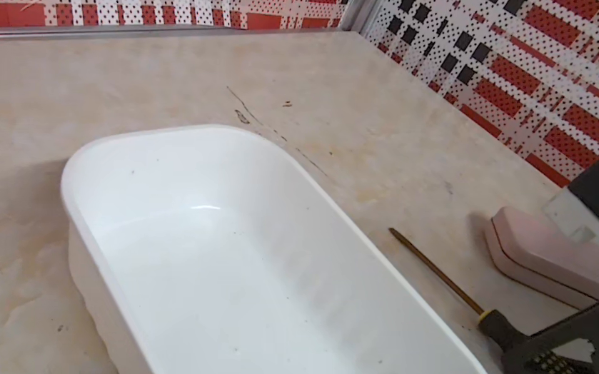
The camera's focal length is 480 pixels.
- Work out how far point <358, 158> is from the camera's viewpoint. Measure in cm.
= 53.2
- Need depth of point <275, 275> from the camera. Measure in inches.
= 13.5
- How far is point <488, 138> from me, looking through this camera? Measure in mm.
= 714
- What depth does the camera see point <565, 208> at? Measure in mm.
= 345
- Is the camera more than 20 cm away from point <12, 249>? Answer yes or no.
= Yes
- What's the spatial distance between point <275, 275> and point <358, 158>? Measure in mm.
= 220
